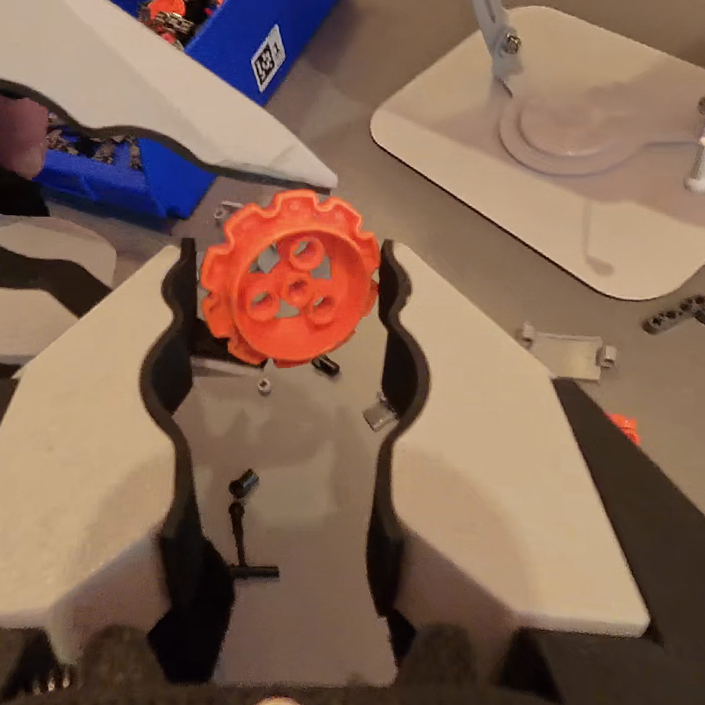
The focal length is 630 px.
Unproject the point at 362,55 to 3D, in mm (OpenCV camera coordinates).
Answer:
(5, -231, 473)

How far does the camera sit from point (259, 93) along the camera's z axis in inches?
17.54

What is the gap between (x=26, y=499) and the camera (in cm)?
7.1

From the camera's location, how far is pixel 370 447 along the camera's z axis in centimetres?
33.1

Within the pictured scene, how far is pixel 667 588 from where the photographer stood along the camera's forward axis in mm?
71

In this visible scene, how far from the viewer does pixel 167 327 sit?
9.9 centimetres

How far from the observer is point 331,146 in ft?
1.423

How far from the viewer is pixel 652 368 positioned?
0.327 metres

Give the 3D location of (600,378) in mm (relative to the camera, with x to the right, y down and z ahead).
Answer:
(120, 11, 329)

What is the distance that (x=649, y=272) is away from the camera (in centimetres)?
34.8

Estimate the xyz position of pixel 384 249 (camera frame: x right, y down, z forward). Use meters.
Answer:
(0.006, -0.021, 0.128)

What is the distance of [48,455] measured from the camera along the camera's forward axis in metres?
0.076
